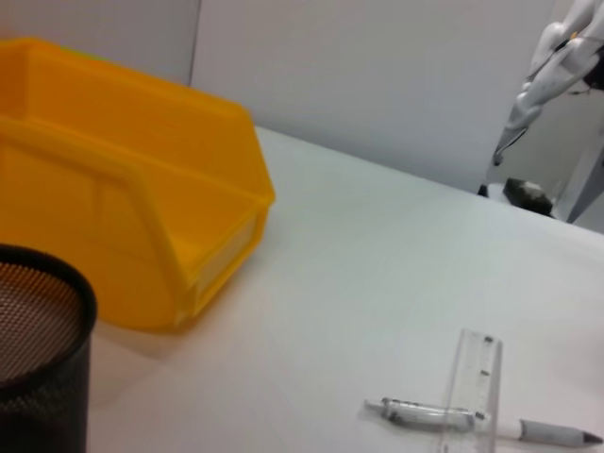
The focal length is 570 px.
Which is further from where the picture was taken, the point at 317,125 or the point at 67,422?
the point at 317,125

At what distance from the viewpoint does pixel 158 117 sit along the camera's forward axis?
42.0 cm

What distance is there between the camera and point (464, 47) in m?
0.671

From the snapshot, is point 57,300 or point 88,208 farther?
point 88,208

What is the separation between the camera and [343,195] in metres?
0.604

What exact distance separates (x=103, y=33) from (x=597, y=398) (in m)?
0.512

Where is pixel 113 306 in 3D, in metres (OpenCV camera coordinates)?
(-0.109, 0.046, 0.347)

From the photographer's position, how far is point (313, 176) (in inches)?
25.01

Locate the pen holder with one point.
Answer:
[42, 363]

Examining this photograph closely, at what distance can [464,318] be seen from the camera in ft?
1.475

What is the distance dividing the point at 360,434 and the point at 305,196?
0.988 feet

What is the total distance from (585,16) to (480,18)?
4.561 feet

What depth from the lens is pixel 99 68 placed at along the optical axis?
0.423 m

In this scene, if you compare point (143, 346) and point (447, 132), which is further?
point (447, 132)

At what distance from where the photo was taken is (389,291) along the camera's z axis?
0.460m

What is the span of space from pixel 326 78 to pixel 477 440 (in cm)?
49.9

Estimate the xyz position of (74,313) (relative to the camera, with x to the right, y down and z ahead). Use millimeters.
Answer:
(-87, 33, 228)

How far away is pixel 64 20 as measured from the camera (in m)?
0.484
